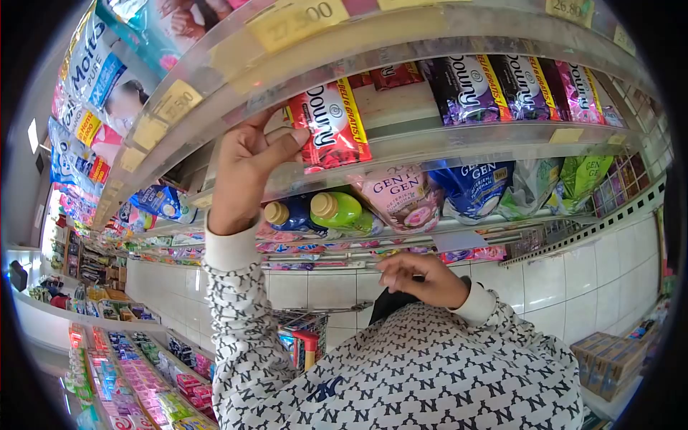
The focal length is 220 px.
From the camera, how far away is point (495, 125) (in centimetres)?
16.6

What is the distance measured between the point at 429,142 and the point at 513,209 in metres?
0.293

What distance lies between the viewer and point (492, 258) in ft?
3.172

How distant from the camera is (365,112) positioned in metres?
0.269

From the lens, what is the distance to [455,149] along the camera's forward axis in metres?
0.213

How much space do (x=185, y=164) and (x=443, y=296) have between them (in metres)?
0.827

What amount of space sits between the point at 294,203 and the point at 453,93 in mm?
340

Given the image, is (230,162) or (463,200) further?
(463,200)

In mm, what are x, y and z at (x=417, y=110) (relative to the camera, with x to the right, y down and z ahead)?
(93, -135, 243)

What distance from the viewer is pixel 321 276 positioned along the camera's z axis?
5.052ft

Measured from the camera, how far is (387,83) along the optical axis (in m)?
0.266

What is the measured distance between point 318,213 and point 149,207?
1.505 feet

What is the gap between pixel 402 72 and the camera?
25.6 cm

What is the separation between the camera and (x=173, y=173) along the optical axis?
585 millimetres

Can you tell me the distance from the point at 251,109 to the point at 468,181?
315 mm

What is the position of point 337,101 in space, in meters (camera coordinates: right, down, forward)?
(-0.007, -0.112, 0.192)

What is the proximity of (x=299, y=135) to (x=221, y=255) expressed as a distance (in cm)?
15.3

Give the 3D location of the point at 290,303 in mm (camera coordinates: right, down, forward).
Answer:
(-386, 623, 1487)

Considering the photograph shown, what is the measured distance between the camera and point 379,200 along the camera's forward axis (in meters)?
0.352
